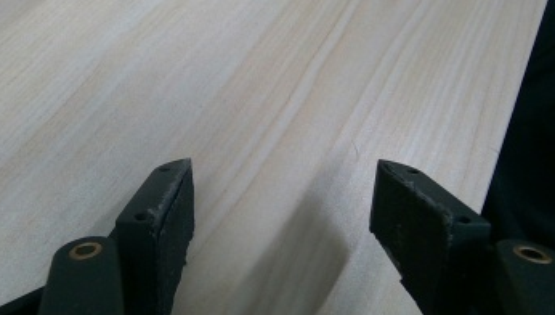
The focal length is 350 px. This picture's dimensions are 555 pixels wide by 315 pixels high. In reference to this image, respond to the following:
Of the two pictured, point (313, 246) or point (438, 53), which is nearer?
point (313, 246)

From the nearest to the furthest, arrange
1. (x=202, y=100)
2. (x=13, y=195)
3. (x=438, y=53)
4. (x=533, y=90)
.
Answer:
(x=13, y=195)
(x=202, y=100)
(x=438, y=53)
(x=533, y=90)

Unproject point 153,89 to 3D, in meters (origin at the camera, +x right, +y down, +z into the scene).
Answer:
(-0.045, -0.024, 0.122)

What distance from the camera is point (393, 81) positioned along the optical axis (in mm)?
150

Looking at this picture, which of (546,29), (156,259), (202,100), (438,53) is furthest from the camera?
(546,29)

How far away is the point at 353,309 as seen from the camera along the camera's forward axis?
0.377 ft

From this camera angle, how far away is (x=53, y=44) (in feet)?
0.388

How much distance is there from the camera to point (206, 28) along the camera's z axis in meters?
0.136

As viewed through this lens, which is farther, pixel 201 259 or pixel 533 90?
pixel 533 90

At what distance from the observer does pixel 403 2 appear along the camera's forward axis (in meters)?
0.167

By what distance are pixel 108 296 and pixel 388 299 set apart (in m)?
0.096

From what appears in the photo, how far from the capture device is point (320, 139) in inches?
5.22

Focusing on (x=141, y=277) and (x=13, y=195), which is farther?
(x=13, y=195)

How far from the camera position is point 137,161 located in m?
0.113

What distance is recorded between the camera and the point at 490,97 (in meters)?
0.161

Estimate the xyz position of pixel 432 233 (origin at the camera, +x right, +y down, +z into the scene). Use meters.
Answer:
(0.032, 0.016, 0.074)

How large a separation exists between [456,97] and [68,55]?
0.156m

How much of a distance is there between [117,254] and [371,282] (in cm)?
8.8

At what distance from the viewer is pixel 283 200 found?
0.121 m

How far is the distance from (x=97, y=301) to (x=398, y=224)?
0.067 m

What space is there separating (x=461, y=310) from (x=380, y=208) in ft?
0.097

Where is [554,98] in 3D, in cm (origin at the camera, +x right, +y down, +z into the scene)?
(18.1, -3.8, 24.1)

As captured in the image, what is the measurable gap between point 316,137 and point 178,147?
5.1 centimetres
